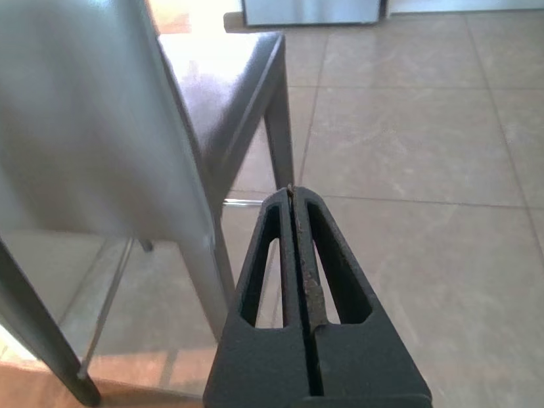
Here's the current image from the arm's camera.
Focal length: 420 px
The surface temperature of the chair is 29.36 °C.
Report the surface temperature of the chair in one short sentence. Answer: The chair's surface temperature is 29.36 °C.
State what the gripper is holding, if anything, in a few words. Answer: Nothing, it is empty.
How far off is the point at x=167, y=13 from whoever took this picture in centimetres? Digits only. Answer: 228.4
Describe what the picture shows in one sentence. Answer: A closed black gripper points out over a tiled floor, with a grey metallic-looking chair standing to its left.
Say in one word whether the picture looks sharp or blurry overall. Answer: Blurry
